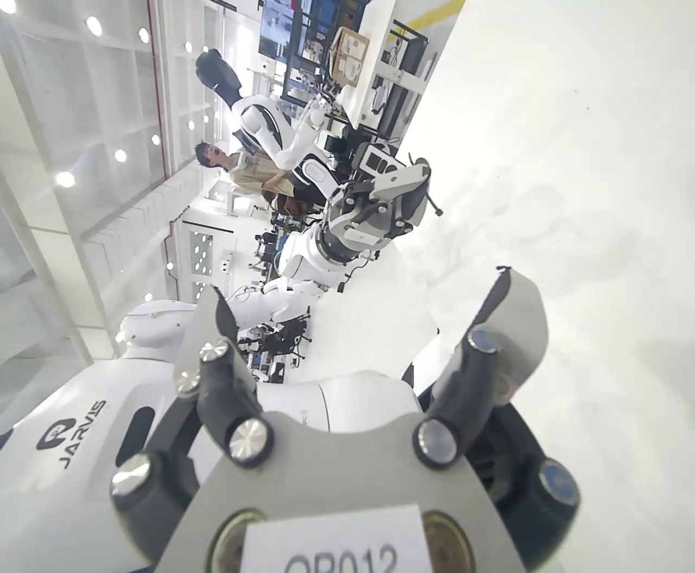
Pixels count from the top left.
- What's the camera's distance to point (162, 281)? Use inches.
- 197.3 inches
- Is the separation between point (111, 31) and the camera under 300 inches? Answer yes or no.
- Yes
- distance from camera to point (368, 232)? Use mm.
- 261 millimeters
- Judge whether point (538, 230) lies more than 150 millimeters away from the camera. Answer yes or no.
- Yes
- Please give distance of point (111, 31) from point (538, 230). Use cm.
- 562.4 centimeters
